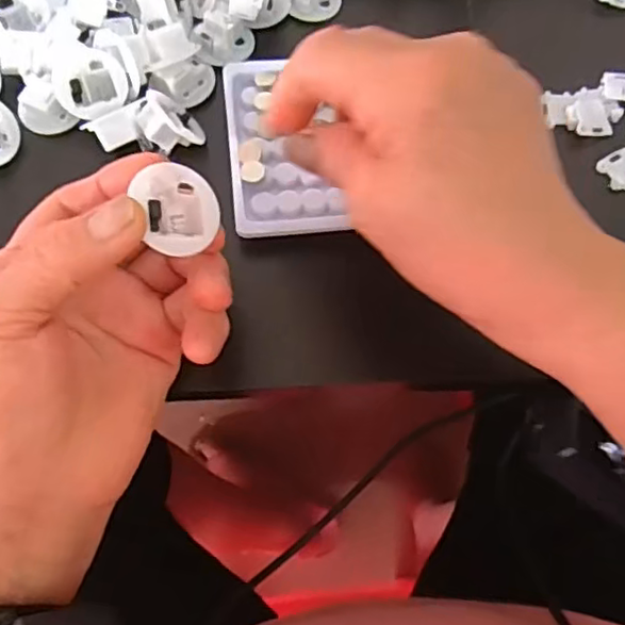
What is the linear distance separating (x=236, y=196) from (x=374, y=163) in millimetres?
114

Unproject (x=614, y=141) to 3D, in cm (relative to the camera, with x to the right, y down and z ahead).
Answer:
(15.4, -8.7, 34.0)

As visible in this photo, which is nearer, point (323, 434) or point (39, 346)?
point (39, 346)

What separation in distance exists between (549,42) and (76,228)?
306 mm

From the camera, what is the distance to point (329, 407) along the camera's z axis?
1.01 m

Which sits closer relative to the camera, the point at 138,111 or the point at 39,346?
the point at 39,346

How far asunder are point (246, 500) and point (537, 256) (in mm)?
645

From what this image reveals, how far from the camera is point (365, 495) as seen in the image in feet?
3.37

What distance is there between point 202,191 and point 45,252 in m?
0.06

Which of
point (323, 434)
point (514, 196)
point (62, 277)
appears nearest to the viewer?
point (514, 196)

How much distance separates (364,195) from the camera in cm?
21.7

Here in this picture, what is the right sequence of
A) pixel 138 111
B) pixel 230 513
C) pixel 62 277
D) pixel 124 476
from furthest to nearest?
1. pixel 230 513
2. pixel 138 111
3. pixel 124 476
4. pixel 62 277

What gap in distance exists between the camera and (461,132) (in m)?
0.19

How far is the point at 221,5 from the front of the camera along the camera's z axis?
13.42 inches

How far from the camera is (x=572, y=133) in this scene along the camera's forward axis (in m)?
0.34

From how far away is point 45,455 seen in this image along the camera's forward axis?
0.752ft

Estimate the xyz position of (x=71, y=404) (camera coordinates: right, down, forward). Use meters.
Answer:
(-0.083, 0.032, 0.237)

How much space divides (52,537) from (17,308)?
3.16 inches

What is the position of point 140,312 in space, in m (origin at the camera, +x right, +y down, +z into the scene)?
(-0.067, 0.000, 0.267)

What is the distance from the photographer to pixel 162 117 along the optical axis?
0.31m

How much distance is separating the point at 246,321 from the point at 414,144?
182 millimetres

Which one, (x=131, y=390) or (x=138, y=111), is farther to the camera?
(x=138, y=111)

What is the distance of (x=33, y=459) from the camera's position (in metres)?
0.23
